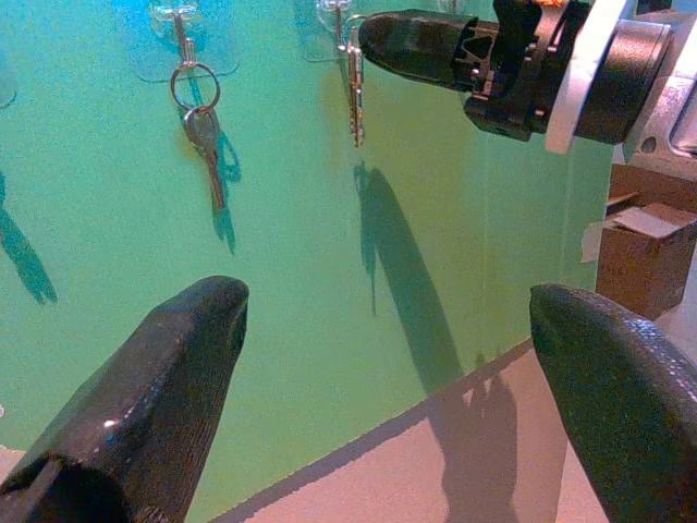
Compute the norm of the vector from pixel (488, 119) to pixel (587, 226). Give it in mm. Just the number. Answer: 329
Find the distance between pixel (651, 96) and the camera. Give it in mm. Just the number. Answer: 158
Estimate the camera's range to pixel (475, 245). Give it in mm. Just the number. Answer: 367
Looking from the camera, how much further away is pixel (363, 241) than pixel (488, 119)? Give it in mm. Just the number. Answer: 106
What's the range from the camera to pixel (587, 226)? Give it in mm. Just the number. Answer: 462
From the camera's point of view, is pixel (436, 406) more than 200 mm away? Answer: Yes
